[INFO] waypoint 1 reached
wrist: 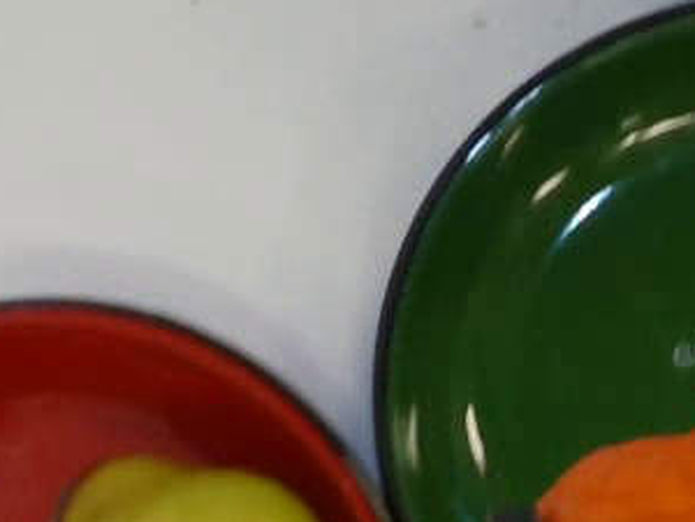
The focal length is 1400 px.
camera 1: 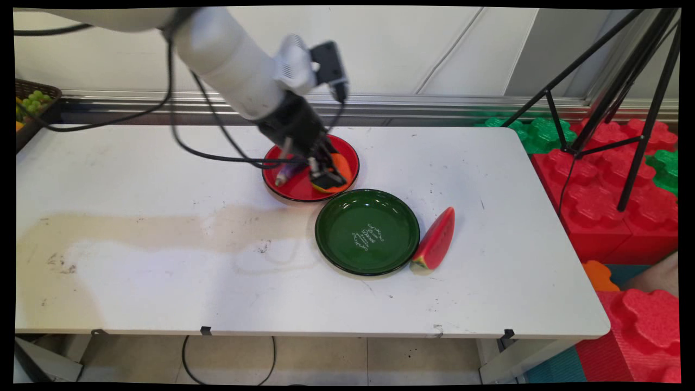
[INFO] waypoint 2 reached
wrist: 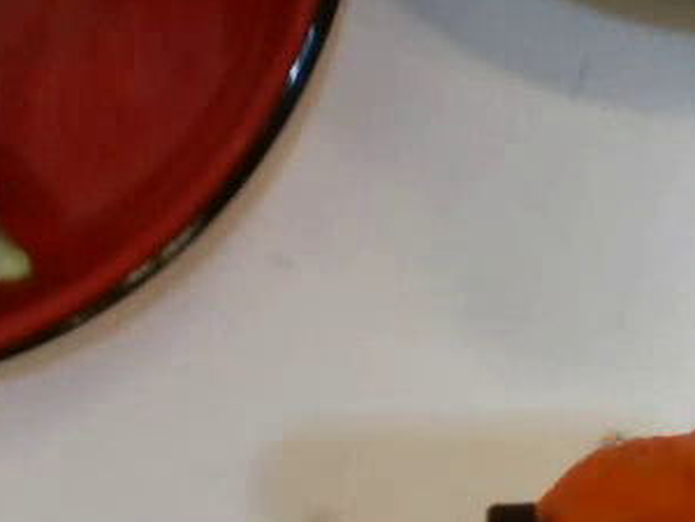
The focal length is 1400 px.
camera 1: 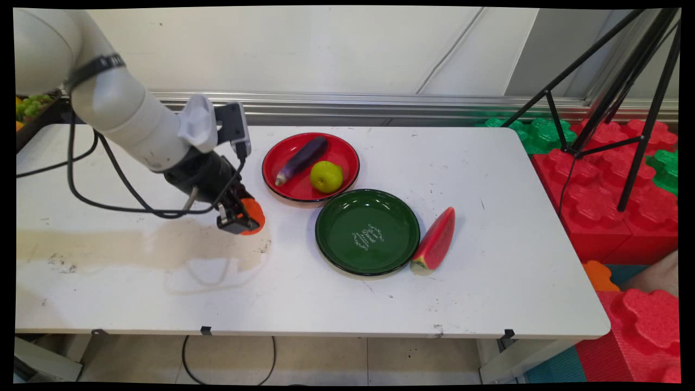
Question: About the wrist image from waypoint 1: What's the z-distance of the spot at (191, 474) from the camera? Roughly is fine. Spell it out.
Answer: four hundred one millimetres

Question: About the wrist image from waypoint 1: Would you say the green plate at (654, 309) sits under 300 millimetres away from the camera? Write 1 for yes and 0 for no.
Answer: 0

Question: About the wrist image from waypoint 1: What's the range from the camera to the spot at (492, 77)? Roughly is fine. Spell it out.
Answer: four hundred thirty-nine millimetres

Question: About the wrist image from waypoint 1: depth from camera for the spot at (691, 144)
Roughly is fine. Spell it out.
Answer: four hundred nine millimetres

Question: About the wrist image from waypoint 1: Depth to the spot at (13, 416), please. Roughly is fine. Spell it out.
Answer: four hundred forty-nine millimetres

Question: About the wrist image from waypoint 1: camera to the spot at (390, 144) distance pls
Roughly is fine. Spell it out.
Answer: four hundred forty-two millimetres

